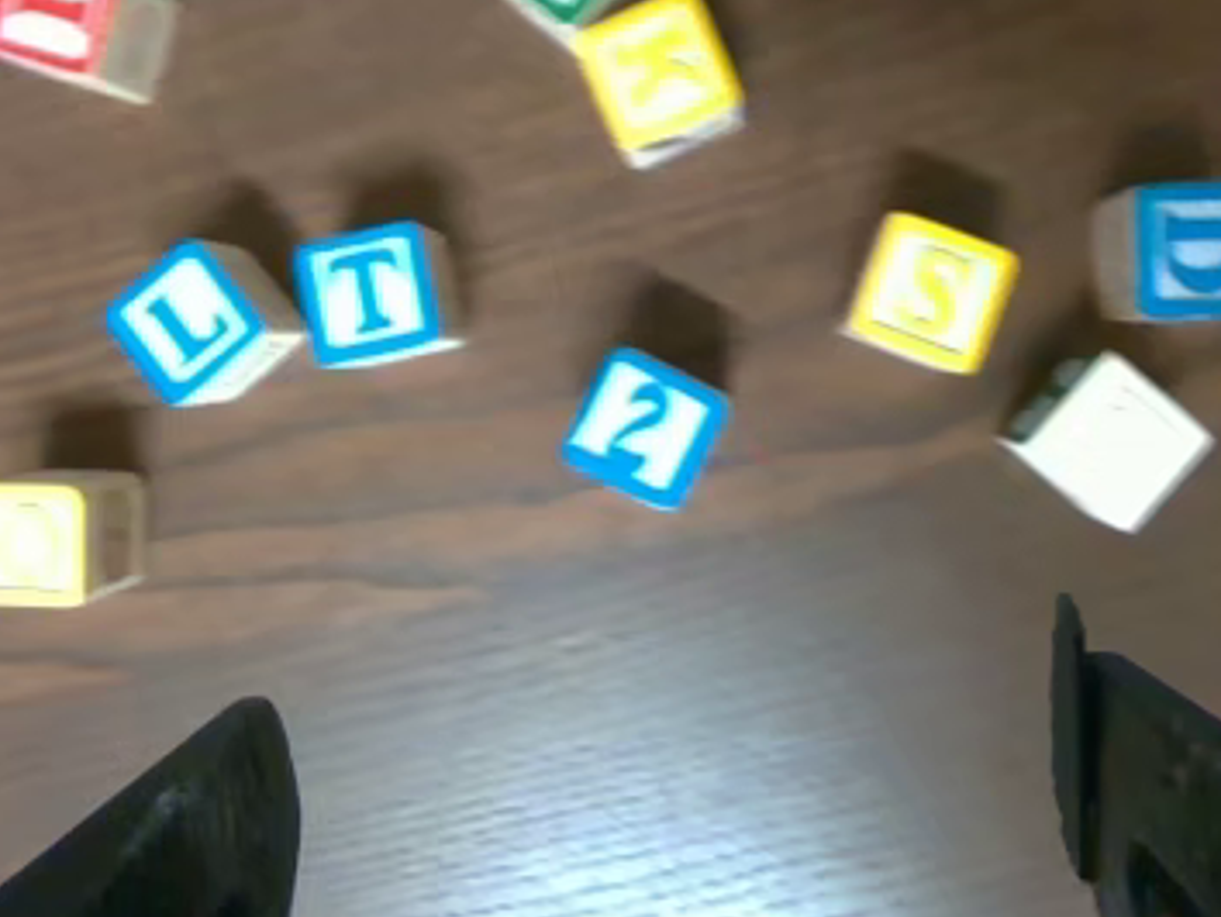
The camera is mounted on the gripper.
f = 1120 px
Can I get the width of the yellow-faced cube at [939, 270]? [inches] 1.2
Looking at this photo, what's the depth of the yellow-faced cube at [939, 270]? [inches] 10.1
